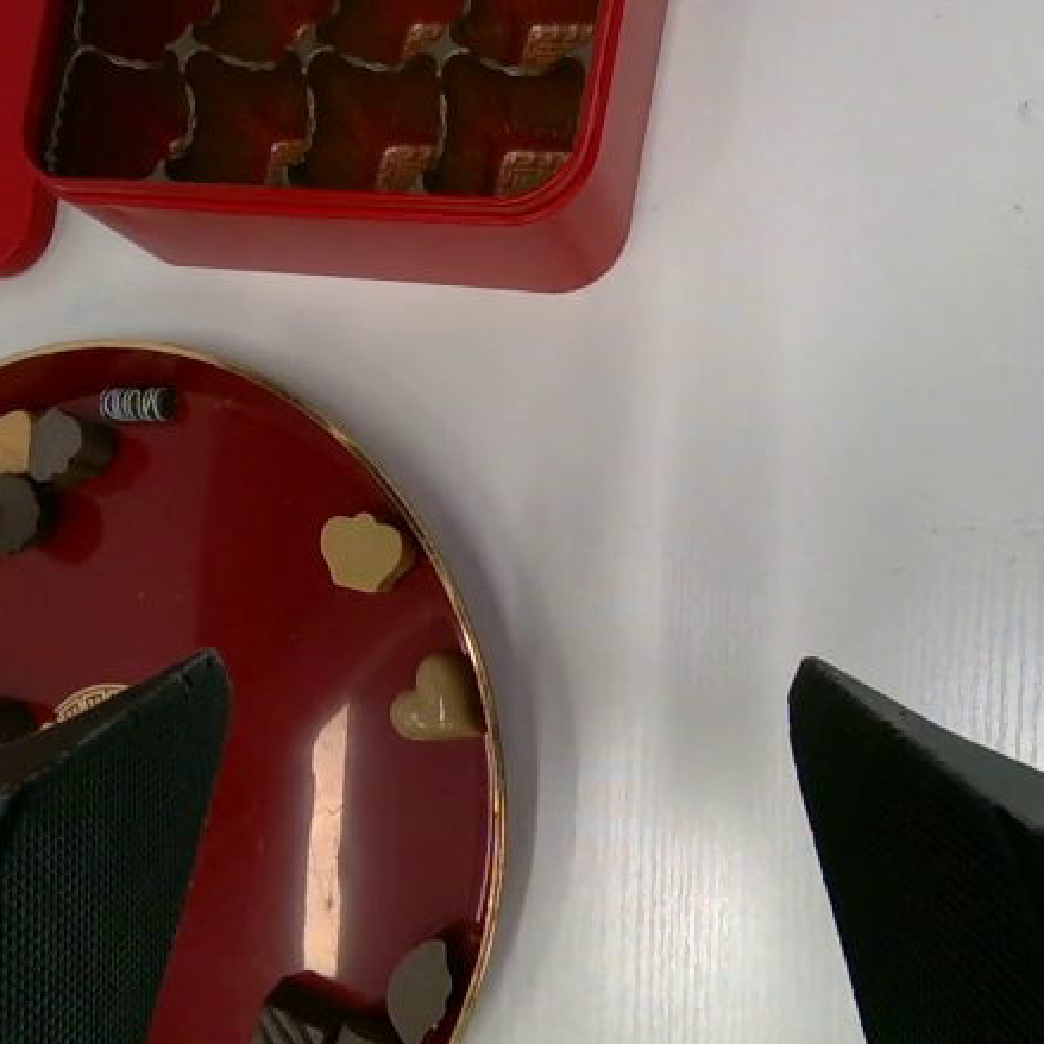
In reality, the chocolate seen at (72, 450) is 0.028 m wide.
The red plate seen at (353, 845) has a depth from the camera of 0.297 m.
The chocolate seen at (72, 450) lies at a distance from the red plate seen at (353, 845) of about 0.165 m.
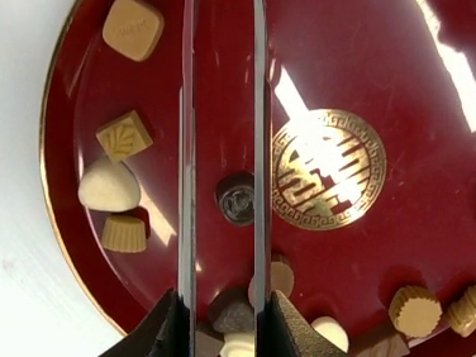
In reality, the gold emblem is 0.063 m wide.
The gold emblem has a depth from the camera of 0.276 m.
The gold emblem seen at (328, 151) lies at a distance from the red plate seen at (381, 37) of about 0.063 m.
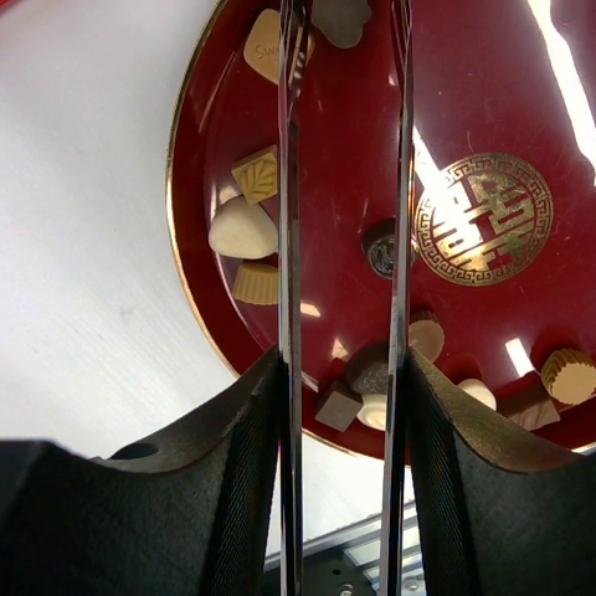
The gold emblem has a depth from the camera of 0.248 m.
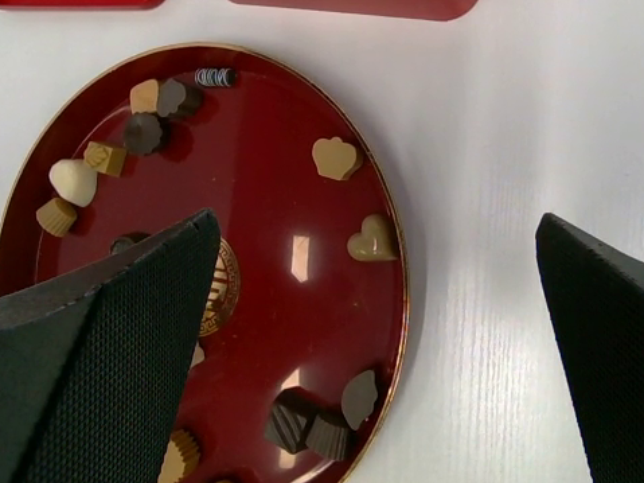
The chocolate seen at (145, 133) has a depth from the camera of 0.343 m.
